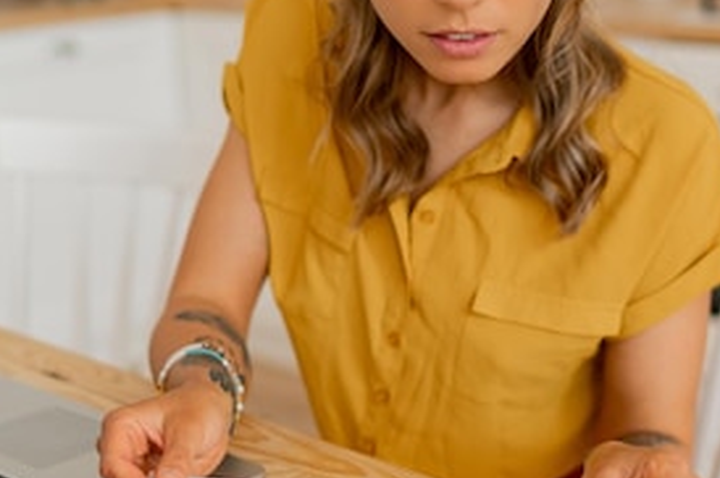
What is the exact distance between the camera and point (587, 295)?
1324 millimetres

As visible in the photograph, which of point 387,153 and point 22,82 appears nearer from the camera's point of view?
point 387,153

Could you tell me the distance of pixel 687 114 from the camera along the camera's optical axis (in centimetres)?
137

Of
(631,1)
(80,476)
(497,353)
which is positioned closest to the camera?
(80,476)

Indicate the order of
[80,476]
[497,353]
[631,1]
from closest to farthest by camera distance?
[80,476] → [497,353] → [631,1]

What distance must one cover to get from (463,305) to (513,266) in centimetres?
6

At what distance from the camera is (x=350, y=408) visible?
1.47 meters

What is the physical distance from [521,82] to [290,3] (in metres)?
0.32

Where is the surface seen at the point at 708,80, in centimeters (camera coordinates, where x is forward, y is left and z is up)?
(276, -65, 30)

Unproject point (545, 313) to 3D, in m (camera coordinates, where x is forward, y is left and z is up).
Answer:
(1.34, -0.16, -0.07)

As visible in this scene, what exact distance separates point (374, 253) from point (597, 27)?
30 centimetres

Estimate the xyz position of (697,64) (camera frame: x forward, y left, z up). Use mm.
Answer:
(2776, -629, 326)

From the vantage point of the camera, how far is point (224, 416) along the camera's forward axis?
1.17 metres

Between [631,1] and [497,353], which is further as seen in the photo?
[631,1]

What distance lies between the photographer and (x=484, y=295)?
136 cm

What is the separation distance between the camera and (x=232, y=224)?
1517mm

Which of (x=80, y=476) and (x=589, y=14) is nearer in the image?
(x=80, y=476)

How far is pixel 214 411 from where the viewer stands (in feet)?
3.80

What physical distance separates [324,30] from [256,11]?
4.4 inches

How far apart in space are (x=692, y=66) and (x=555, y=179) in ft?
5.07

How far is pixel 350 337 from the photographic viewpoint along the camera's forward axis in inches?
57.5

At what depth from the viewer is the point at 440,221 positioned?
4.58ft

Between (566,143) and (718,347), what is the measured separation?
41 cm
